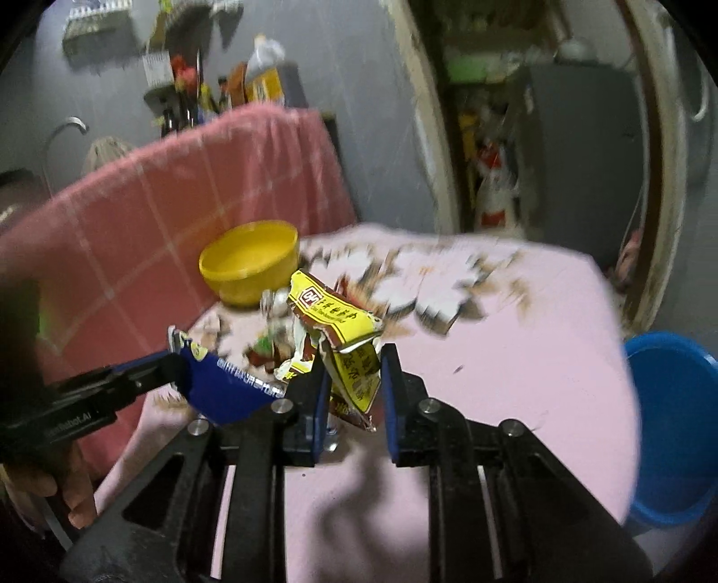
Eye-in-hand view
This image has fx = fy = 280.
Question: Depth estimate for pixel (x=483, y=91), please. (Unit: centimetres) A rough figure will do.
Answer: 123 centimetres.

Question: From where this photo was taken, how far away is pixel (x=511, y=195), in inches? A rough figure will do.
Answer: 52 inches.

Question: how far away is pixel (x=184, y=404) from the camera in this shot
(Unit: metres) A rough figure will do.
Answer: 0.21 metres.

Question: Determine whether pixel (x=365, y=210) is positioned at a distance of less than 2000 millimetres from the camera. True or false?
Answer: True.

